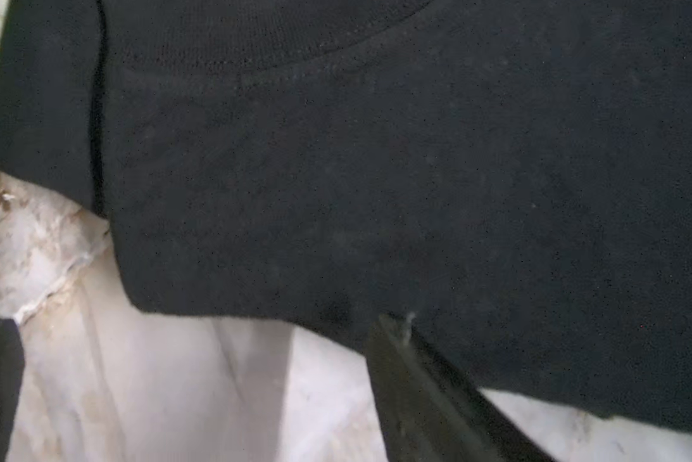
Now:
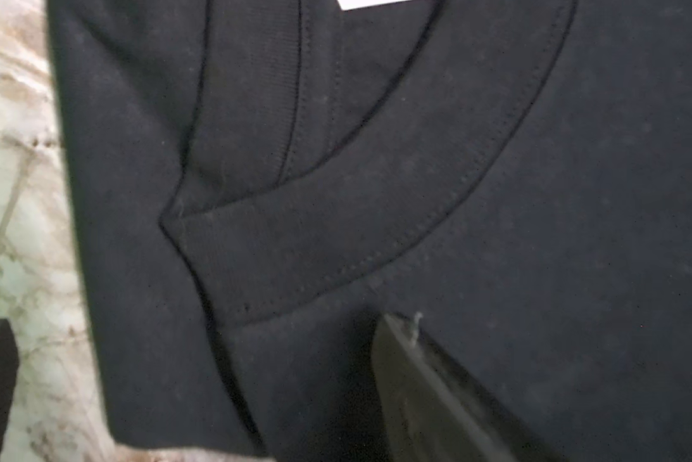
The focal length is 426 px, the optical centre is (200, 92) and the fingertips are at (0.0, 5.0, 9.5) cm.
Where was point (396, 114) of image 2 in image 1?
out of view
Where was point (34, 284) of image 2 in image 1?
out of view
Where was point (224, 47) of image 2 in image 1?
out of view
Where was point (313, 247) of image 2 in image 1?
[209, 33]
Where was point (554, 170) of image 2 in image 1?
[422, 63]
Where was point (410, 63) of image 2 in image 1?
out of view
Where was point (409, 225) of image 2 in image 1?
[291, 48]
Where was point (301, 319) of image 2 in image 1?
[176, 84]
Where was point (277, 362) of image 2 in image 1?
[142, 109]
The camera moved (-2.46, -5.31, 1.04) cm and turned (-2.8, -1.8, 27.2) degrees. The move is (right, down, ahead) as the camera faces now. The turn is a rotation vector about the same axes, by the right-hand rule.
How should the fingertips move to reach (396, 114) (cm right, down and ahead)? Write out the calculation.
Match in image 1: out of view, so can't triangulate
Estimated depth ≈ 10.2 cm
Right of the camera = (x − centre x) × depth ÷ focal length = (396 − 200) × 10.2 ÷ 426 = 4.7 cm
Down from the camera = (y − centre y) × depth ÷ focal length = (114 − 92) × 10.2 ÷ 426 = 0.5 cm
Offset = (right, down, depth) − fingertips = (4.7, 0.5, 10.2) − (0.0, 5.0, 9.5) = (4.7, -4.5, 0.7) cm
Would the fingertips close on that exact spot? no
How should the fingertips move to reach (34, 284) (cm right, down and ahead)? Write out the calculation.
Match in image 1: out of view, so can't triangulate
Estimated depth ≈ 12.4 cm
Right of the camera ≈ -4.8 cm
Down from the camera ≈ 5.2 cm
Offset = (right, down, depth) − fingertips = (-4.8, 5.2, 12.4) − (0.0, 5.0, 9.5) = (-4.8, 0.2, 2.9) cm
Would the fingertips close on that exact spot? no
